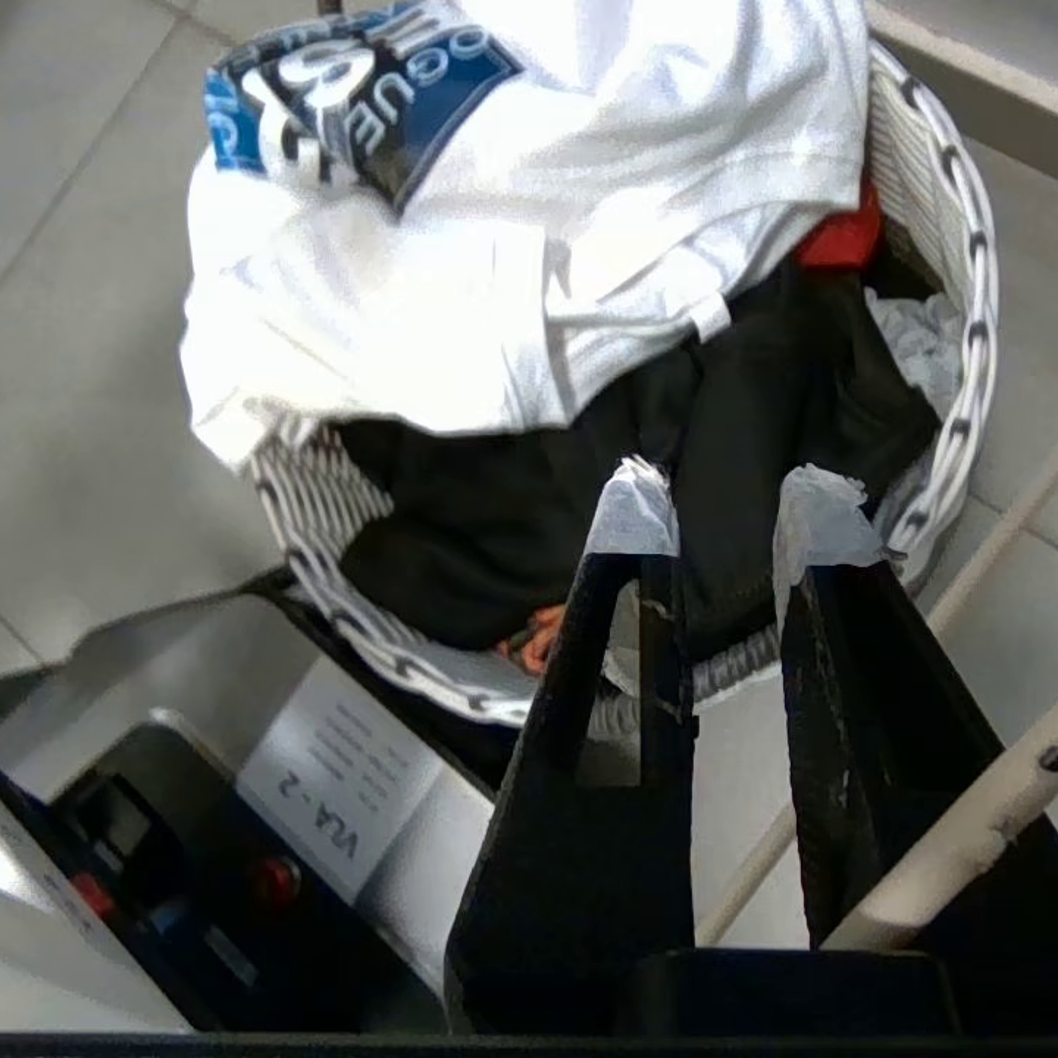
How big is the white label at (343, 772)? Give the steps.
Real span ≈ 9.4 cm
Edge pixels: (284, 838), (393, 718)
Span in pixels = √((393 - 284)² + (838 - 718)²) = 162 px
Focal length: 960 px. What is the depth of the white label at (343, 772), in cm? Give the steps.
Distance from the camera = focal length · real span / span in pixels = 960 · 9.4 / 162 = 55.7 cm
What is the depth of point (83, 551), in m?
0.921
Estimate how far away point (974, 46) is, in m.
0.658
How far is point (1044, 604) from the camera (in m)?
0.682
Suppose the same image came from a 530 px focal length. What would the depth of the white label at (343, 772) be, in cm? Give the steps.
Distance from the camera = focal length · real span / span in pixels = 530 · 9.4 / 162 = 30.8 cm
